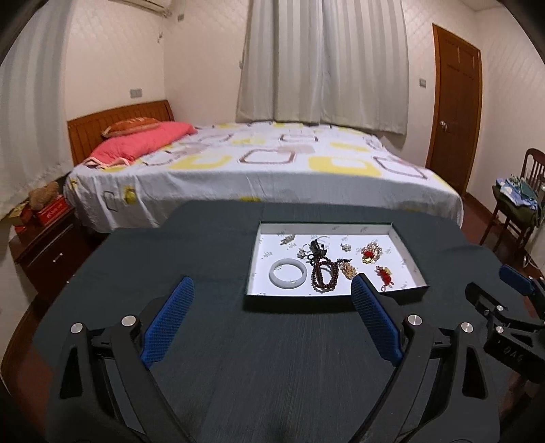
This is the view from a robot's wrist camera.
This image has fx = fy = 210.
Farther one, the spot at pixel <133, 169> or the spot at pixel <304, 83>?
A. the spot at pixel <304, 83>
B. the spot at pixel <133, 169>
A. the spot at pixel <304, 83>

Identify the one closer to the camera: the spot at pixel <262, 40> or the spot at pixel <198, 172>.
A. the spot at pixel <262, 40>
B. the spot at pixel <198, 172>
B. the spot at pixel <198, 172>

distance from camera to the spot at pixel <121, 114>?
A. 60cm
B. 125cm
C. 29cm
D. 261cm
B. 125cm

